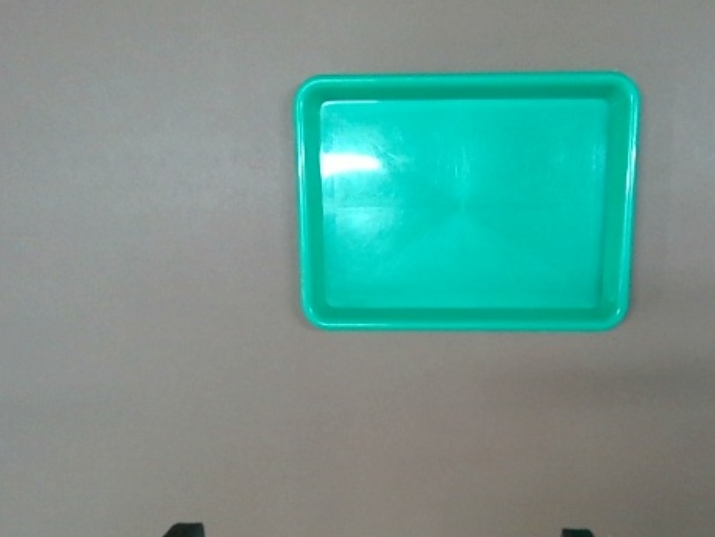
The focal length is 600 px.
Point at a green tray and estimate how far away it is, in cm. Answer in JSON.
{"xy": [467, 319], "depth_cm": 63.4}
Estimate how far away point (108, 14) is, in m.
0.600
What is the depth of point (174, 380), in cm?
67.7
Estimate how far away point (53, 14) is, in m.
0.602
